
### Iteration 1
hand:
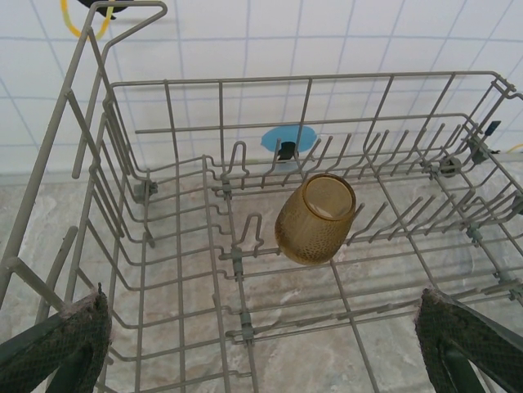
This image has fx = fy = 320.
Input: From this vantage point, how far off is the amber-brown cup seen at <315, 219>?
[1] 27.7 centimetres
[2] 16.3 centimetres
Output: 1

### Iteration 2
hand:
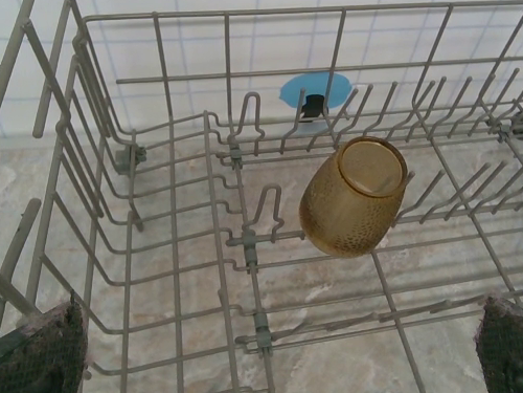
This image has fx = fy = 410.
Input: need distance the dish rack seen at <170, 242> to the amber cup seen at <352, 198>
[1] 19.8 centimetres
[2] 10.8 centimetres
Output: 1
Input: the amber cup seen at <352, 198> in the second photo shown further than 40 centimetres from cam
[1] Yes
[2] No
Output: 2
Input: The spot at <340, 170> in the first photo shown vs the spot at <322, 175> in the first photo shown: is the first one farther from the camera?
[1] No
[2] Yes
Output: 2
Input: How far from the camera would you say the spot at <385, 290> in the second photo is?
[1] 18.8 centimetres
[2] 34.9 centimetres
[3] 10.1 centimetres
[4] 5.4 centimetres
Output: 2
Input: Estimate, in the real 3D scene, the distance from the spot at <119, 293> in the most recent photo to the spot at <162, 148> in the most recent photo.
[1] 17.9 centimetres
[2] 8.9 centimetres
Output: 1
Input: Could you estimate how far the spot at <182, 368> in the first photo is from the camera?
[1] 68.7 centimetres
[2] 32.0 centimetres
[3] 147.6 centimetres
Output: 2
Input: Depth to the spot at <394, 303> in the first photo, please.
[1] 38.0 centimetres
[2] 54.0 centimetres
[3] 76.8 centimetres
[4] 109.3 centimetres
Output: 1
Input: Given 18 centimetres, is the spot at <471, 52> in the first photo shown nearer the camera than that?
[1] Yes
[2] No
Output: 2
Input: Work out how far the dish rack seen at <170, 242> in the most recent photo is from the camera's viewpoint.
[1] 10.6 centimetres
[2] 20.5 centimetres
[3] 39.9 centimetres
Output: 3
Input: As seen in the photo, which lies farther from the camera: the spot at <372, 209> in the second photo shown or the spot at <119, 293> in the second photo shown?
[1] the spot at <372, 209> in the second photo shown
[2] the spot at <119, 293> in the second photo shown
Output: 2
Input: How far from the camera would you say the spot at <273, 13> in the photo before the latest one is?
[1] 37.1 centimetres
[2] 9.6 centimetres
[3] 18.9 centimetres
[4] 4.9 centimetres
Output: 1
